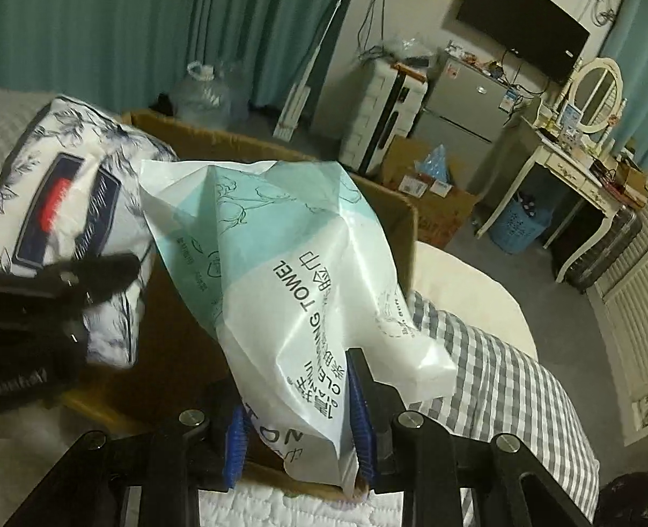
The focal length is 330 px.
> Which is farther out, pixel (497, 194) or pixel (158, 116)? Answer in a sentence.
Comparing pixel (158, 116) and pixel (497, 194), the more distant object is pixel (497, 194).
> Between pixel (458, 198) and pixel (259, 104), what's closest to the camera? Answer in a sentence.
In this photo, of pixel (458, 198) and pixel (259, 104), the one closer to the camera is pixel (458, 198).
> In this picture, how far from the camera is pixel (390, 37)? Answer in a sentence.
Looking through the camera, pixel (390, 37) is about 5.0 ft away.
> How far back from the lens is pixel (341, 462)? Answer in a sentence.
The camera sees pixel (341, 462) at a depth of 0.3 ft.
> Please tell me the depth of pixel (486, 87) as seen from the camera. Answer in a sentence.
From the viewpoint of this photo, pixel (486, 87) is 4.2 ft away.
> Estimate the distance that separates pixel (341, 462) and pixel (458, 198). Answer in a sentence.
A straight line from pixel (341, 462) to pixel (458, 198) would be 4.6 ft long.
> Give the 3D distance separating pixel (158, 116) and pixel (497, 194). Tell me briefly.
Straight-line distance, pixel (158, 116) to pixel (497, 194): 6.5 ft.
